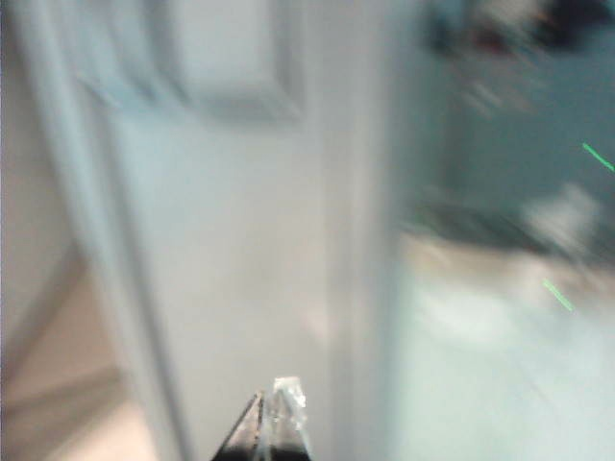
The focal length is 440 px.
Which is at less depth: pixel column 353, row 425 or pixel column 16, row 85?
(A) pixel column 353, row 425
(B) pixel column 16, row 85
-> (A)
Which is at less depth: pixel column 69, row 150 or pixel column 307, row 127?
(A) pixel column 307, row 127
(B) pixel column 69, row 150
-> (A)
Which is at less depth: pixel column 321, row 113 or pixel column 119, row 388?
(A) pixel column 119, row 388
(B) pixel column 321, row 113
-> (B)
